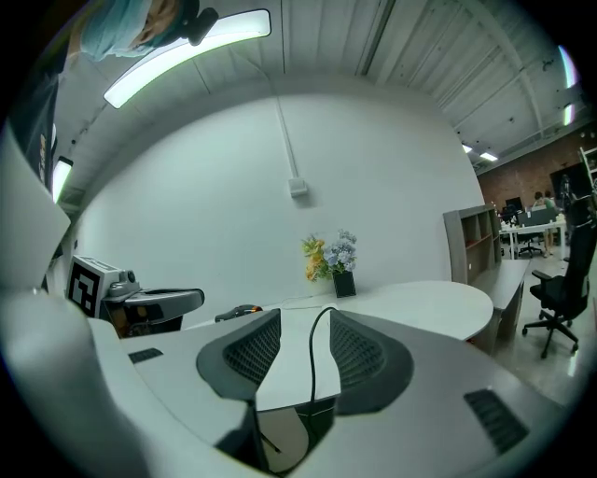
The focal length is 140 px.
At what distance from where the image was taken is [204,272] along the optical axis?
716 millimetres

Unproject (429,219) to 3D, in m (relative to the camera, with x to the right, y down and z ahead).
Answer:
(0.934, -0.134, 0.801)

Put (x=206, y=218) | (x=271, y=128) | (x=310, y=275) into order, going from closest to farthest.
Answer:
1. (x=310, y=275)
2. (x=206, y=218)
3. (x=271, y=128)

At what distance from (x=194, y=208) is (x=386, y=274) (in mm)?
1238

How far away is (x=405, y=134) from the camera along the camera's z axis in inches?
33.77

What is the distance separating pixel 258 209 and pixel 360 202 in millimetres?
591

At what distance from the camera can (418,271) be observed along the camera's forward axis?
0.77m

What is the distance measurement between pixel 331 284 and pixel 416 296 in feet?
1.36

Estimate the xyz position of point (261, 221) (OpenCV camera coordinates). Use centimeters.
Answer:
(-21.0, -9.2, 75.2)

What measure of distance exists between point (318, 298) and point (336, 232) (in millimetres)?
361

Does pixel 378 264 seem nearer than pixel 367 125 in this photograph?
Yes

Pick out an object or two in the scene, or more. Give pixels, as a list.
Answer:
- cord (312, 358)

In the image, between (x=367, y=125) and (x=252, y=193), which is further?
(x=367, y=125)

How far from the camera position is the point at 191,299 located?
0.480 feet

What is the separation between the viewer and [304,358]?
28.8cm

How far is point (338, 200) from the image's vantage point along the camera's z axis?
0.78m

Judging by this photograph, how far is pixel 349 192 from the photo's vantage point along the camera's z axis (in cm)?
78.6

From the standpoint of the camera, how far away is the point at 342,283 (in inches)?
24.43
